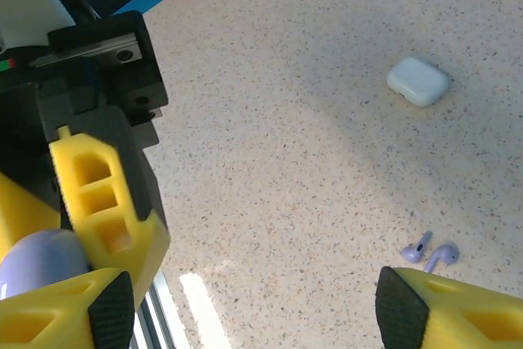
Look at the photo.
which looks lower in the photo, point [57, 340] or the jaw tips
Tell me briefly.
Point [57, 340] is lower in the photo.

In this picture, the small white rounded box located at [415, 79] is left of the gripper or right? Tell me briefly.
Going by the photo, right.

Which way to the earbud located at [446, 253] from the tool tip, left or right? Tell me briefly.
Right, that's it.

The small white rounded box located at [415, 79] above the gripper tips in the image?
Yes.

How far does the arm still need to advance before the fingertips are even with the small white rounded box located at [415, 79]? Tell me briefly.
Around 338 mm to go.

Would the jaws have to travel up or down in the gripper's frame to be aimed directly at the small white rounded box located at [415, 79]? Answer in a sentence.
The gripper should go down.

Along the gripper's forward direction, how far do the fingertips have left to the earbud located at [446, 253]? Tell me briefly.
The earbud located at [446, 253]: 197 mm.

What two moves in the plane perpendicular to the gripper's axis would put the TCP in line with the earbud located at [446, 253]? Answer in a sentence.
You'd move 170 mm right and 168 mm down.

